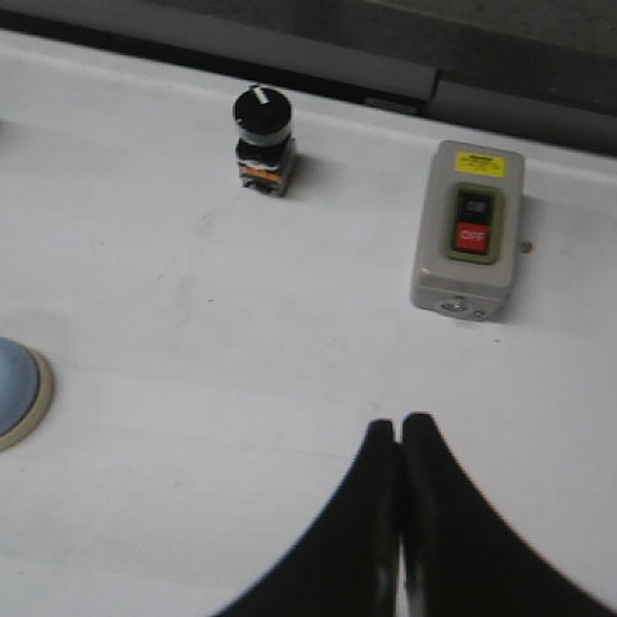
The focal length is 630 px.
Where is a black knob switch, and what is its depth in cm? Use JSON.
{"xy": [262, 139], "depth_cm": 37.5}
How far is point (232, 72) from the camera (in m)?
0.475
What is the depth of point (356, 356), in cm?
38.8
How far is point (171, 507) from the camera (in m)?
0.339
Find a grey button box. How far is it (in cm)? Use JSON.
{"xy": [468, 229], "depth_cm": 37.4}
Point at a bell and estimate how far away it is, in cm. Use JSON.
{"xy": [12, 391], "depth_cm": 32.7}
